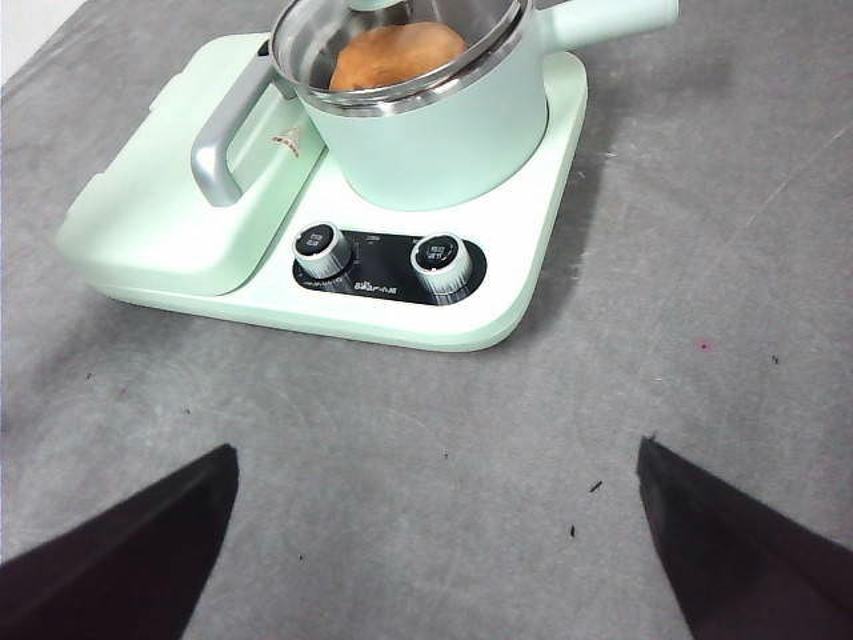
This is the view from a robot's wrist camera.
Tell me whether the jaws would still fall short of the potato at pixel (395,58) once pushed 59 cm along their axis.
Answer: No.
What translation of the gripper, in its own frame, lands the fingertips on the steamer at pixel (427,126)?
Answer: 6 mm to the left, 50 mm up and 253 mm forward.
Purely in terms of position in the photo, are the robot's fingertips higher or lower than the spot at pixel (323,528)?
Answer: Higher.
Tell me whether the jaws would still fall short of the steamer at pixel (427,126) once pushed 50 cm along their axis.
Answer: No.
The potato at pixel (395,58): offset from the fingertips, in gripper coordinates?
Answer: 25 mm to the left, 86 mm up and 283 mm forward.
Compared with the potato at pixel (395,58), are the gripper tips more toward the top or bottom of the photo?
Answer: Bottom.
